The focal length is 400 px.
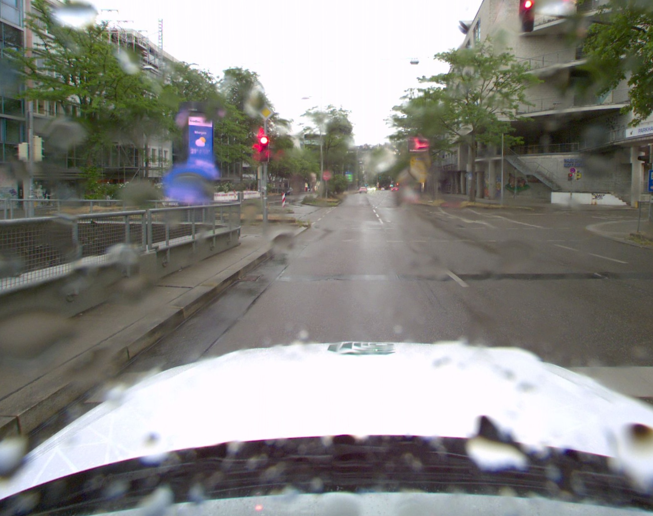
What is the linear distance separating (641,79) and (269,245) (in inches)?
511

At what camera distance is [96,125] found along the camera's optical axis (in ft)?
95.4

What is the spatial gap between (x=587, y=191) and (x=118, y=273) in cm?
3847

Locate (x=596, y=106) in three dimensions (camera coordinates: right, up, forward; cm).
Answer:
(2409, 1320, 3275)

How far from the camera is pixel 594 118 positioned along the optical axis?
37801 mm

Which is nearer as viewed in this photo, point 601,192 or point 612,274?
point 612,274

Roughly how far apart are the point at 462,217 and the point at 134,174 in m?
35.9

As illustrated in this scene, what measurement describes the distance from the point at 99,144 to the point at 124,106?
350cm

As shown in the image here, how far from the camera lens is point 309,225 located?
17.2 meters

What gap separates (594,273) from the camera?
7080mm

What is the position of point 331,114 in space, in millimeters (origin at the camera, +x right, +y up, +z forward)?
(618, 16630, 45804)

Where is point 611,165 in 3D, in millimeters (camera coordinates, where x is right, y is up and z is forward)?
(25828, 8077, 34014)

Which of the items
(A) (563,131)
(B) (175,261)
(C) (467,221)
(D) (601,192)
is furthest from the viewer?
(A) (563,131)

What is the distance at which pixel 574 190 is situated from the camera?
113 ft

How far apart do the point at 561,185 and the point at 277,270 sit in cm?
3816

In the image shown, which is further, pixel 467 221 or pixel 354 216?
pixel 354 216

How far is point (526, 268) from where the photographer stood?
7.69m

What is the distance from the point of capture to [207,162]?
17.1 meters

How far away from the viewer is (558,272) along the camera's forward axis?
7.17 meters

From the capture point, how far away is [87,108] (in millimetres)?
26538

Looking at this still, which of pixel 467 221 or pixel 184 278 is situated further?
pixel 467 221

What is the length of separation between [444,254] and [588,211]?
2220 centimetres

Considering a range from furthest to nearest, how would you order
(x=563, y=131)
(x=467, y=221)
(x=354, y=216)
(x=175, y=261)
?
(x=563, y=131) > (x=354, y=216) > (x=467, y=221) > (x=175, y=261)
